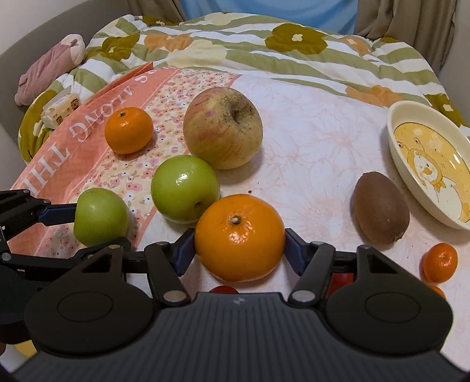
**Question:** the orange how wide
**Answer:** 53 millimetres

